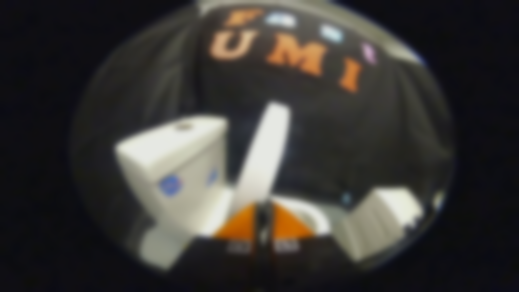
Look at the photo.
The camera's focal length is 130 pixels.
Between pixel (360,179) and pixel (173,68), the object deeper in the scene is pixel (360,179).
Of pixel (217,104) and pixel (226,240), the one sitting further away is pixel (217,104).
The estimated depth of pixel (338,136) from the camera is 1023 mm.
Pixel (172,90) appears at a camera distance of 816 mm.
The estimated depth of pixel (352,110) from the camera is 889 mm.
